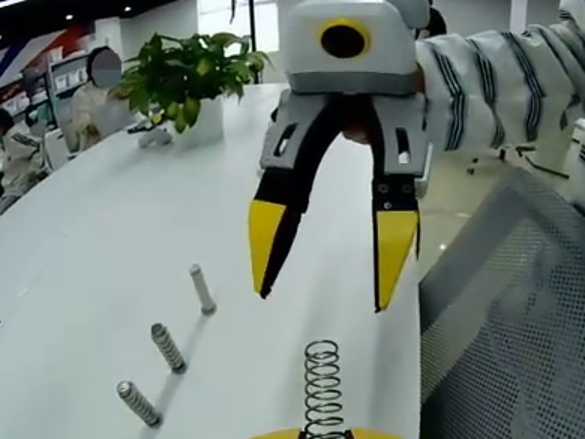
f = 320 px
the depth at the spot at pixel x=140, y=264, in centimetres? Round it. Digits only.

40

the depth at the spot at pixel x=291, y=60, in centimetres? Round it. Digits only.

17

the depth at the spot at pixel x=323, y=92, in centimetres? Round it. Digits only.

19

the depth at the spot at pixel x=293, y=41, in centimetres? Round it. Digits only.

16

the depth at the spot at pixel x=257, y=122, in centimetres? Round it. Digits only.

99

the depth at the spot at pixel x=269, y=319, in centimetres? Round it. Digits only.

30

